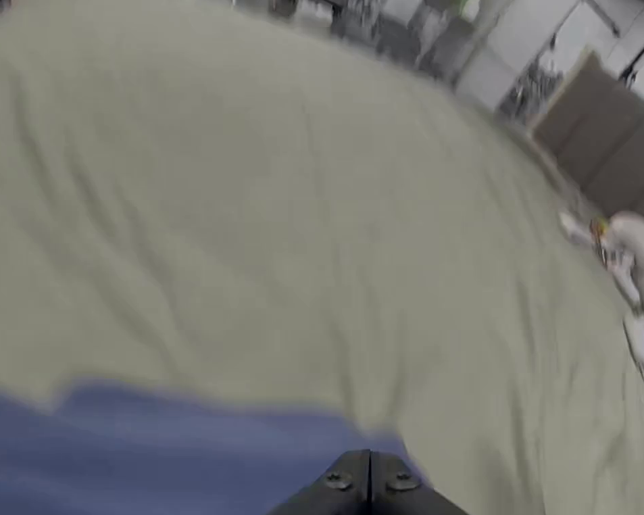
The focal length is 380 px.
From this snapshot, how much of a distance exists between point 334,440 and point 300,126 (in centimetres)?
38.1

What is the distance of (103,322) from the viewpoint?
0.676 feet

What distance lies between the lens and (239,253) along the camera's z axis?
0.287 meters

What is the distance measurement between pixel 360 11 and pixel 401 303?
169.86 inches

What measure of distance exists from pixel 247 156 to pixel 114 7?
0.506 meters

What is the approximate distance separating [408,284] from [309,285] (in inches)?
4.02

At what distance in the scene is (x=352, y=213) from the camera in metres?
0.383

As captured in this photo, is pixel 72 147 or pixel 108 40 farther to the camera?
pixel 108 40

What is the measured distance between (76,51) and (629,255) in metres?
1.029

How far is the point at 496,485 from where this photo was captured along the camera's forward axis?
0.742 ft

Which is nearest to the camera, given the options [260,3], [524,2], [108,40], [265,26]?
[108,40]

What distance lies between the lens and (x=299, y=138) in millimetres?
447

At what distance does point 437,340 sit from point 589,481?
0.686 feet

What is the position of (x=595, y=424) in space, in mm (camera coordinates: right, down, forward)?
(291, 178, 313)

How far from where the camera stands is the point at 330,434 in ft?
0.694

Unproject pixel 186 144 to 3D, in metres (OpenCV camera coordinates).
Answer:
(-0.133, -0.109, 0.351)

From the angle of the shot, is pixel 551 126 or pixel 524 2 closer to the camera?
pixel 551 126

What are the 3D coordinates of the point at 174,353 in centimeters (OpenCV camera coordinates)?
(-8.9, 5.5, 21.3)

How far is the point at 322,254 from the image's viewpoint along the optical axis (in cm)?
32.3

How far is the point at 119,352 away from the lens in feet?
0.652

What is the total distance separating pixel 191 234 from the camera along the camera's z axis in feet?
0.916

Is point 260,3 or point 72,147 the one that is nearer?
point 72,147

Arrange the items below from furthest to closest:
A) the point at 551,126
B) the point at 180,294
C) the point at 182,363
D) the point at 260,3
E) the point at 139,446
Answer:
the point at 260,3 > the point at 551,126 > the point at 180,294 > the point at 182,363 > the point at 139,446
